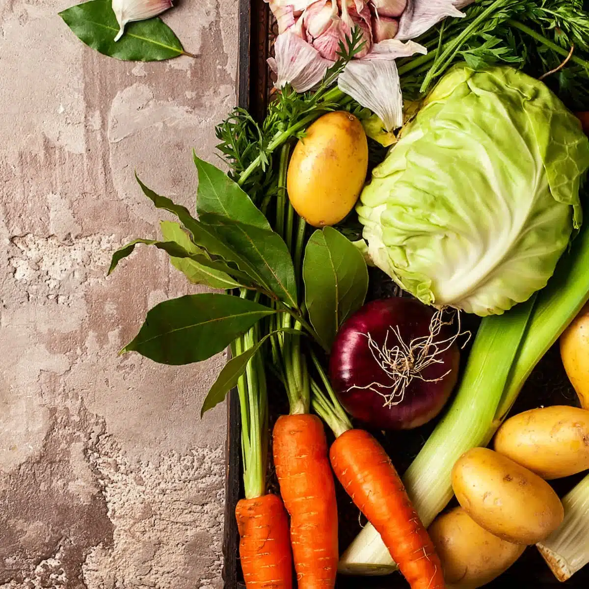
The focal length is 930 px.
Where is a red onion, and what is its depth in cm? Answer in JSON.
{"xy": [394, 363], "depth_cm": 55.9}
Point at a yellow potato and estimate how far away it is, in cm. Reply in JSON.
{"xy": [329, 168], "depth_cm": 56.9}
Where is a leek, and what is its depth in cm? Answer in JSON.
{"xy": [450, 434], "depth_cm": 58.8}
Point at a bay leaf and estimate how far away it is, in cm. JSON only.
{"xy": [238, 247], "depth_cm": 57.5}
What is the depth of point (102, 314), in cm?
69.6
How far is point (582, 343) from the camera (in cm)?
57.2
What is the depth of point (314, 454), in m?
0.586
